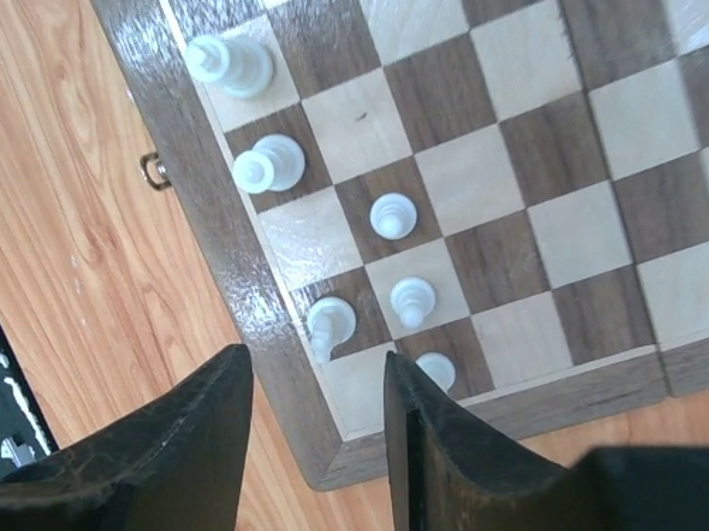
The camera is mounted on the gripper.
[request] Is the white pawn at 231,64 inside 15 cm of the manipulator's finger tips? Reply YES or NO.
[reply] YES.
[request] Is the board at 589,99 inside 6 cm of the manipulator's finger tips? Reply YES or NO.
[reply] NO.
